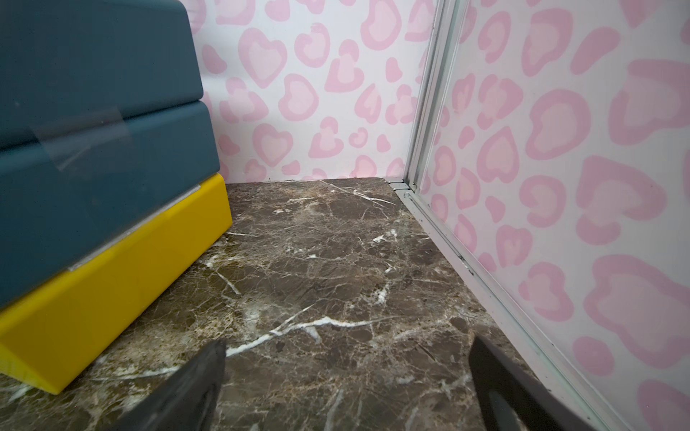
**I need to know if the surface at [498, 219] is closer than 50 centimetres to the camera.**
Yes

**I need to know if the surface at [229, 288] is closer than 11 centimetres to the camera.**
No

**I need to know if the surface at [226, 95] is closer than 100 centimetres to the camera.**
Yes

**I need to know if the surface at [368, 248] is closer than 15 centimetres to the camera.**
No

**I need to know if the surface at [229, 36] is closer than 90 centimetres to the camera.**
Yes

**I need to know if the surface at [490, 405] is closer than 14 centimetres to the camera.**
Yes

